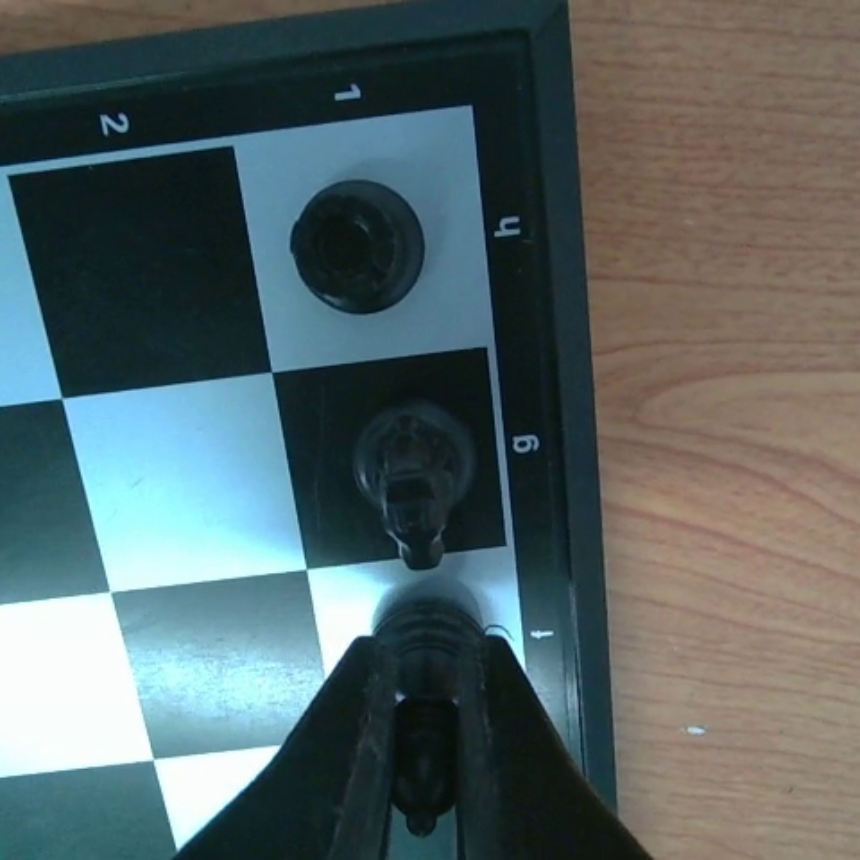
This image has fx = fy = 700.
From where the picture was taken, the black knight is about 3.3 inches away.
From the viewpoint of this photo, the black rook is 3.6 inches away.
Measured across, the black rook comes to 0.7 inches.
